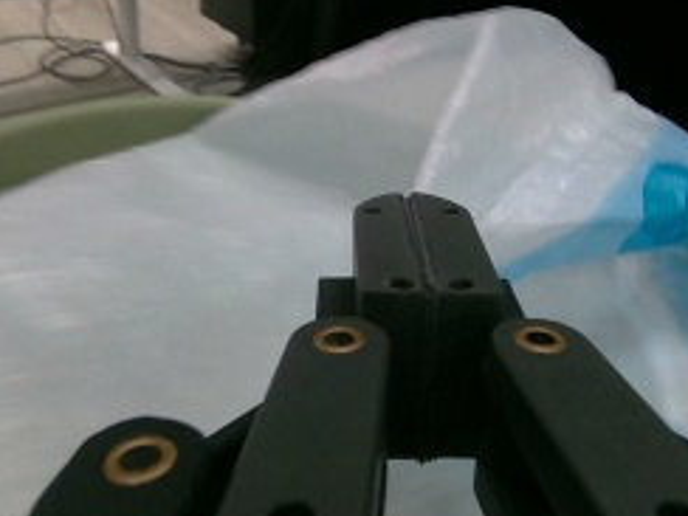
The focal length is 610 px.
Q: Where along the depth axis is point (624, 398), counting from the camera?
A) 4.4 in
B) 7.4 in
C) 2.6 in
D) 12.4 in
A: C
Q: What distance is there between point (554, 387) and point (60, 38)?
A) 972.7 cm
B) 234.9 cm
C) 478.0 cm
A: B
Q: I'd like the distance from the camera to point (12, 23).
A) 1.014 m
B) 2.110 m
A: B
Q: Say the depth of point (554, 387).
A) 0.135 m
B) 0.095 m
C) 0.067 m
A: C
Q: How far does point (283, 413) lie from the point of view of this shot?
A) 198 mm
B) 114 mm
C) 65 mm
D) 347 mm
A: C
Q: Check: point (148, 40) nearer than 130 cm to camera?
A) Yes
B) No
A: B
